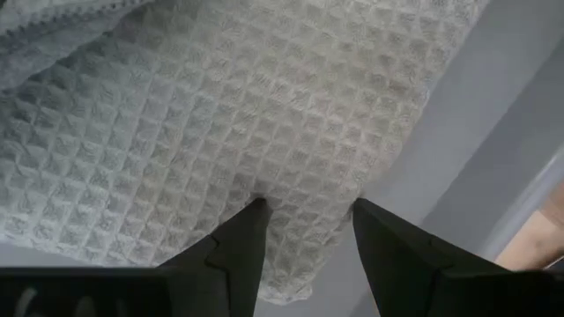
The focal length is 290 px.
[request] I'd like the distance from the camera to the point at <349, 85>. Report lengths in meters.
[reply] 0.10
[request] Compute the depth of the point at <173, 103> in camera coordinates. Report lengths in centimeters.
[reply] 9
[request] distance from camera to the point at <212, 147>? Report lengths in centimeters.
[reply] 10
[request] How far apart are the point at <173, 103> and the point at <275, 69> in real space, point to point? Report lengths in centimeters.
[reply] 4
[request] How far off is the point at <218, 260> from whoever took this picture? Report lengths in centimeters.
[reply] 6
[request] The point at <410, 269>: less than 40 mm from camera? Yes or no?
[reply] no
